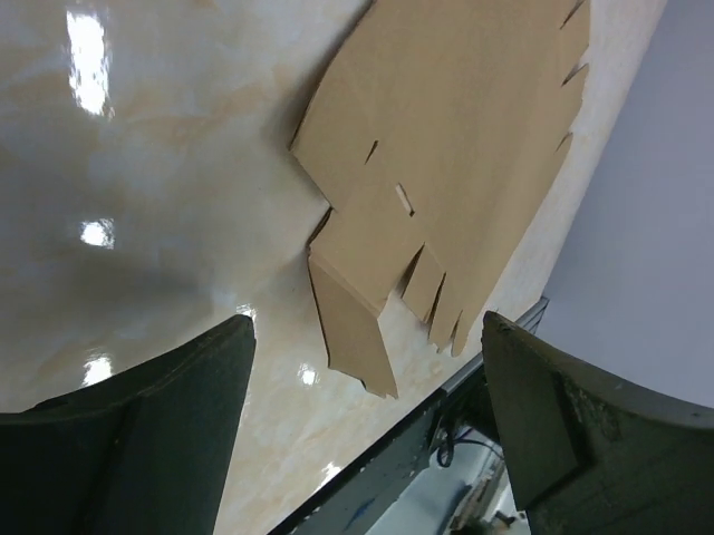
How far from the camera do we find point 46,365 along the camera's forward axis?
114 millimetres

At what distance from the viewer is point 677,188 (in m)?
0.614

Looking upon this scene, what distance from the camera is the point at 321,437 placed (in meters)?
0.270

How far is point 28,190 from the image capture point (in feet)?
0.311

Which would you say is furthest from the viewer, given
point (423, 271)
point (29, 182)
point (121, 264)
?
point (423, 271)

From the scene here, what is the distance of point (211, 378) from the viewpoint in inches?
4.31

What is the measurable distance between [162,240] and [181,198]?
0.013 meters

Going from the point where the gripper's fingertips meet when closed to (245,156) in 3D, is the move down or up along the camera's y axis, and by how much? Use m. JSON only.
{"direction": "up", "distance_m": 0.054}

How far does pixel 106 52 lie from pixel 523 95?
0.268 meters

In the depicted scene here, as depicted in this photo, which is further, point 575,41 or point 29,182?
point 575,41

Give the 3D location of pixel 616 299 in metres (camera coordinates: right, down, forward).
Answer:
(0.405, 0.050, 0.690)

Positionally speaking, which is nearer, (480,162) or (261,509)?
(261,509)

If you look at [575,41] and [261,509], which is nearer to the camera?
[261,509]

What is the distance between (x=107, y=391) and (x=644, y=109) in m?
0.745

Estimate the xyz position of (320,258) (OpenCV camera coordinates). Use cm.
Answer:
(-1.8, -0.4, 19.0)

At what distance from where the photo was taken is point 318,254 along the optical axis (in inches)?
7.39

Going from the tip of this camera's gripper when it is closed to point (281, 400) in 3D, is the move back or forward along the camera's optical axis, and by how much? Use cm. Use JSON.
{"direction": "forward", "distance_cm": 6.7}

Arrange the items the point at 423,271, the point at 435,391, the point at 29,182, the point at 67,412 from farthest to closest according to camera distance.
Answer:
the point at 435,391 → the point at 423,271 → the point at 29,182 → the point at 67,412

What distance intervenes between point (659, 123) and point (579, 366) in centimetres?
67.6

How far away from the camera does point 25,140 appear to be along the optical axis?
9.1cm

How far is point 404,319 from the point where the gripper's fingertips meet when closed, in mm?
148

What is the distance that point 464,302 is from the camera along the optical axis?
38.1 centimetres

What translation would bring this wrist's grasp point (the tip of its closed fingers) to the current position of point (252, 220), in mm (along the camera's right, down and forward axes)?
(-39, -36, 1)

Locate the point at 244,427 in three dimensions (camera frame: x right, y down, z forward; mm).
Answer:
(-54, 73, 200)

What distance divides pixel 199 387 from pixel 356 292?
0.423 feet

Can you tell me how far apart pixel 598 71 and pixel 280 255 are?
409 mm

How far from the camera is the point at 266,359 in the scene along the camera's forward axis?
191 millimetres
